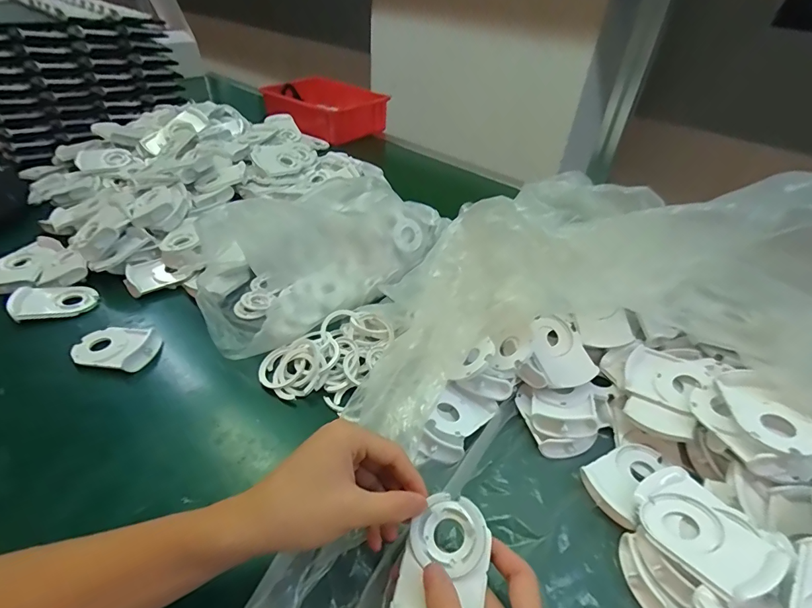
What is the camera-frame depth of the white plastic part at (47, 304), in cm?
52.1
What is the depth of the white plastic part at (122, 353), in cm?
47.1
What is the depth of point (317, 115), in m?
1.094
